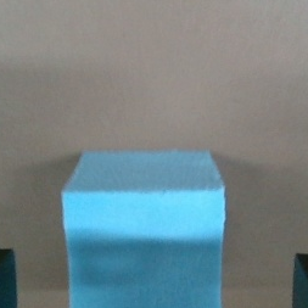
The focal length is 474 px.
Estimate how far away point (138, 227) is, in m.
0.161
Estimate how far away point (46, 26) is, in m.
0.203
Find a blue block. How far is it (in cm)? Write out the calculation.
Pixel: (143, 263)
Opposite edges: (67, 251), (223, 248)
Span in pixels = √((223 - 67)² + (251 - 248)²) = 156 px
Real span ≈ 5.4 cm
Depth = focal length · real span / span in pixels = 474 · 5.4 / 156 = 16.4 cm
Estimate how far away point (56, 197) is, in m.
0.214
